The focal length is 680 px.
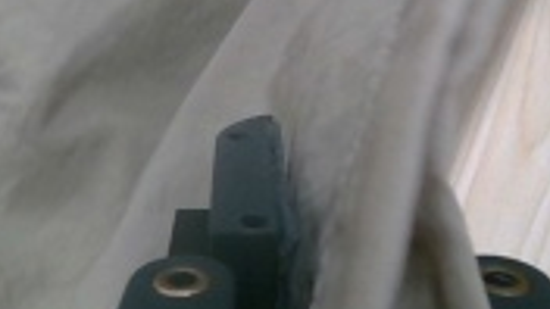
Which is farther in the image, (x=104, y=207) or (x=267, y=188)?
(x=104, y=207)

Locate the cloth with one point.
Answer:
(389,70)

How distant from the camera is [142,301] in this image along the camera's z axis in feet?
0.22

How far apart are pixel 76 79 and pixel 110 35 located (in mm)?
15

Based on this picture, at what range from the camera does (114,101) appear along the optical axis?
15.6 cm

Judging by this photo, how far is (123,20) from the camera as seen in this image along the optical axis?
16.2cm

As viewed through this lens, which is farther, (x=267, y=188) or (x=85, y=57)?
(x=85, y=57)

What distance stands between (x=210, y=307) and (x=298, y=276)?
1.8 cm

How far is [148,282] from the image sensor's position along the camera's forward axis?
0.07m

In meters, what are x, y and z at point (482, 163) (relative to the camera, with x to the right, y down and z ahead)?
(0.062, 0.003, 0.208)

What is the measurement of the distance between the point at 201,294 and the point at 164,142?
92 mm

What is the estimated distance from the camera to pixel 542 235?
20.3cm

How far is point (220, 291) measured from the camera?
0.07 meters

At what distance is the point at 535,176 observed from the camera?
0.21m

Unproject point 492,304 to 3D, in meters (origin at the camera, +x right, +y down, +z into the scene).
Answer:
(0.022, 0.015, 0.069)

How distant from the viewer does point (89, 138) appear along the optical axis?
149 mm
